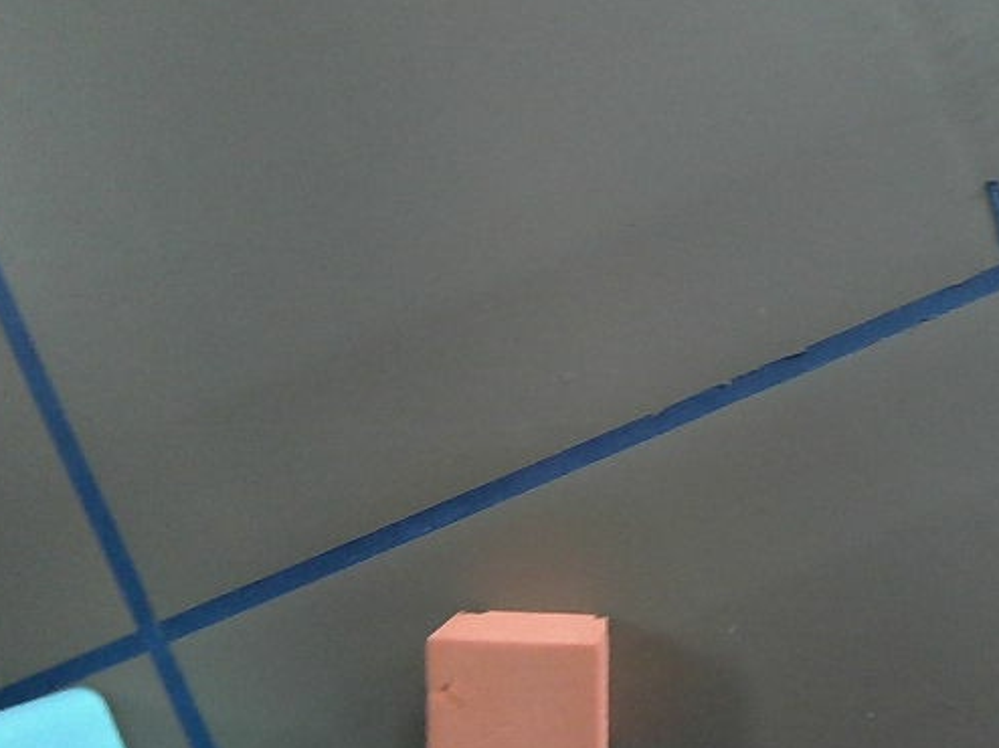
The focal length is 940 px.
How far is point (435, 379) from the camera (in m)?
0.397
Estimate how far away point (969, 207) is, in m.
0.393
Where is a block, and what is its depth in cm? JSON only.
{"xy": [518, 682], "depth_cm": 33.8}
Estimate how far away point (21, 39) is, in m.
0.398
